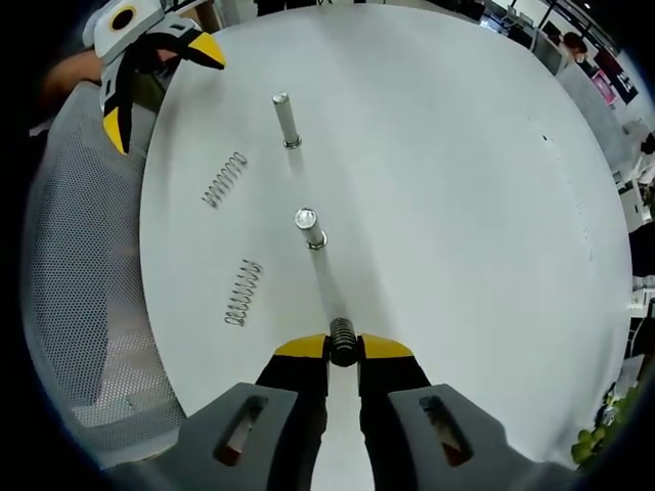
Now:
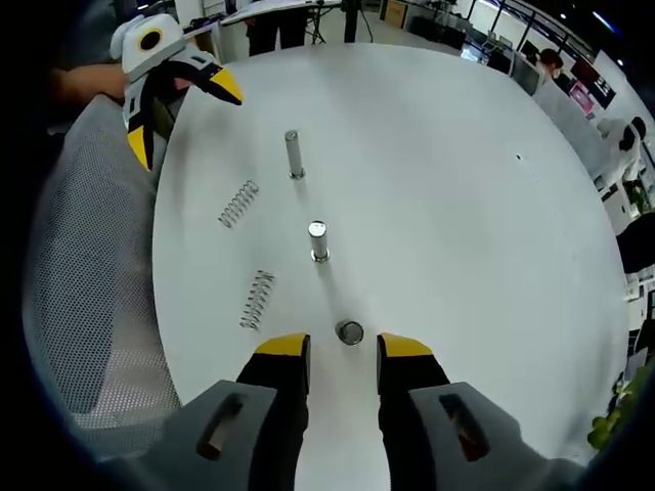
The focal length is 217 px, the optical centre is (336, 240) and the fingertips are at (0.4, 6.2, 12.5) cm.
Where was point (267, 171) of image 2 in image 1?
[258, 140]
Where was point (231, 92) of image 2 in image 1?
[212, 56]
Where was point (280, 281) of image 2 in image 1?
[269, 271]
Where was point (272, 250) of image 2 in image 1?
[261, 233]
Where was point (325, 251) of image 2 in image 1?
[321, 236]
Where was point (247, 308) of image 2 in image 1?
[232, 302]
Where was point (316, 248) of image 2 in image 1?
[308, 235]
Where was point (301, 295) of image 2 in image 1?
[292, 287]
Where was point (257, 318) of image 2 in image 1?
[244, 313]
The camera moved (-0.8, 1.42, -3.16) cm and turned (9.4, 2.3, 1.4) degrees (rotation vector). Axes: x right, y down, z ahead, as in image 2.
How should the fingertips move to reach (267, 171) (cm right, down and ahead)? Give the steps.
In image 1: (258, 140)
Lens distortion: too large to triangulate
Estimated depth: about 23.0 cm
Right of the camera: about -7.8 cm
Down from the camera: about -7.9 cm
Offset = (right, down, depth) - fingertips = (-7.8, -7.9, 23.0) - (0.4, 6.2, 12.5) = (-8.2, -14.1, 10.5) cm
Would the fingertips close on that exact spot? no
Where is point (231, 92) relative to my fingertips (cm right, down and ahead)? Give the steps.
In image 1: (212, 56)
Lens distortion: too large to triangulate
Estimated depth: about 15.8 cm
Right of the camera: about -10.3 cm
Down from the camera: about -14.6 cm
Offset = (right, down, depth) - fingertips = (-10.3, -14.6, 15.8) - (0.4, 6.2, 12.5) = (-10.7, -20.8, 3.3) cm
Would the fingertips close on that exact spot? no
